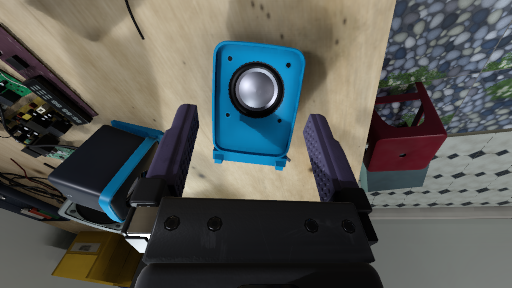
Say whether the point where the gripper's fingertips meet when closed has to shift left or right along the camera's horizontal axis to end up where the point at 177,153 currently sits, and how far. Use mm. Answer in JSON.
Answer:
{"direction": "left", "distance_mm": 35}

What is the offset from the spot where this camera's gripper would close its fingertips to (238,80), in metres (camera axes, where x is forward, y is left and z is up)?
(0.025, 0.012, 0.033)

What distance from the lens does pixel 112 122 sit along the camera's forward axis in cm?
23.3

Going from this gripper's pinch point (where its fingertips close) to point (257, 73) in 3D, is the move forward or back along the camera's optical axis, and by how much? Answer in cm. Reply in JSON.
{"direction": "forward", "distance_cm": 2.2}

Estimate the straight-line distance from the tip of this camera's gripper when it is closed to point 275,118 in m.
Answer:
0.037

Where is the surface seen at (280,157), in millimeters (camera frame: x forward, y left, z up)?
(173, -21, -12)

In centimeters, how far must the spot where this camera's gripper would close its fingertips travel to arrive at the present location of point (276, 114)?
3.7

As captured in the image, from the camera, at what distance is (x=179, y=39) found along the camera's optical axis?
0.156m

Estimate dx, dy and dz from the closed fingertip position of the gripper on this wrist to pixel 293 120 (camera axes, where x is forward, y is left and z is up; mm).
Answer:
(29, -31, 2)

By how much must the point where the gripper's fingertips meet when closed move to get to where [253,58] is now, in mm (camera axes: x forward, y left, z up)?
(14, 0, 45)

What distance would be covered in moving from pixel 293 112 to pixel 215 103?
61 mm

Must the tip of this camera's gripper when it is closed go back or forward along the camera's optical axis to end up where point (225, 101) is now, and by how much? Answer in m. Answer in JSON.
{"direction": "forward", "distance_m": 0.029}

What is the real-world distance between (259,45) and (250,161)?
9.2 cm

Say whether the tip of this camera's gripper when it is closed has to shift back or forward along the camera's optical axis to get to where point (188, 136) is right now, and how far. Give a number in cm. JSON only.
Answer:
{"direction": "back", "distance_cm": 2.6}

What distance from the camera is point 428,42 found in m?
0.777

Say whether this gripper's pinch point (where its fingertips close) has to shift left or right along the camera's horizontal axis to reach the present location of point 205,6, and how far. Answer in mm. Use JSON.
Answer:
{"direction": "left", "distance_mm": 33}

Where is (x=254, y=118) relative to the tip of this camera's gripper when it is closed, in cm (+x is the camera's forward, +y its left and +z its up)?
(3.4, 0.0, 0.5)

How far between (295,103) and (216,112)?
2.47 inches

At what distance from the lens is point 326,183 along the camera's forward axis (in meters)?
0.097

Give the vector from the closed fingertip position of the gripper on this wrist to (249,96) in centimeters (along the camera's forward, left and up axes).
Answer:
(2.7, 0.4, 2.1)
